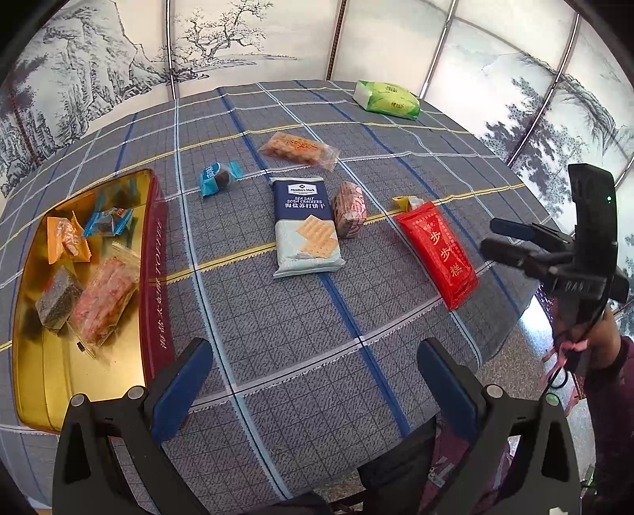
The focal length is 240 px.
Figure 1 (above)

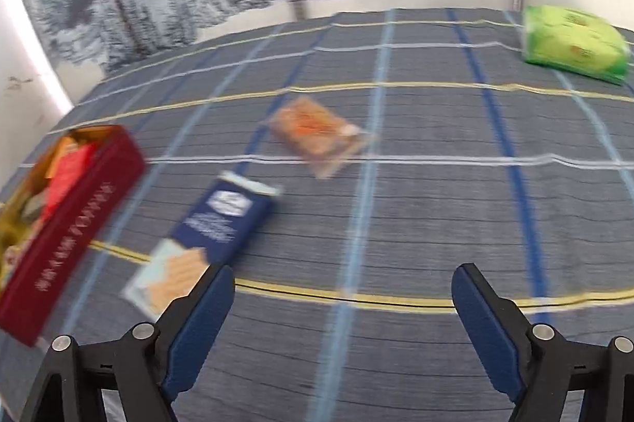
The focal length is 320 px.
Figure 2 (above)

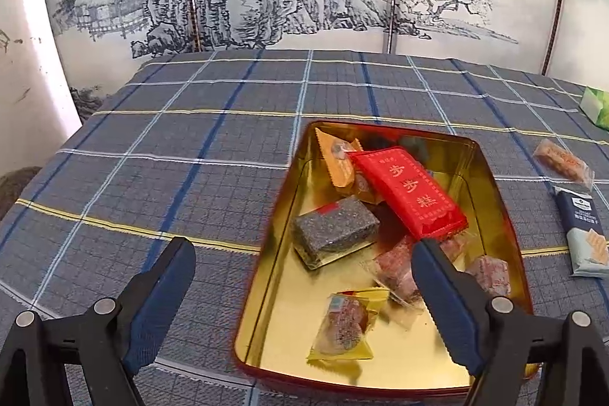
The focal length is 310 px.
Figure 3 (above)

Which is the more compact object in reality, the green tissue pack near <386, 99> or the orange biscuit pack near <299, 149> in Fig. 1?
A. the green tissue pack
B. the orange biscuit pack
B.
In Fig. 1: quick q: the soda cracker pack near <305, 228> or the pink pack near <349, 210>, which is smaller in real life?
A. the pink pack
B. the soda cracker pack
A.
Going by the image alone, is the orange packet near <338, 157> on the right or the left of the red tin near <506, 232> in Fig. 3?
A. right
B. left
B.
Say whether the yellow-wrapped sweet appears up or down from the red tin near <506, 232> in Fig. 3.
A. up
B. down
B.
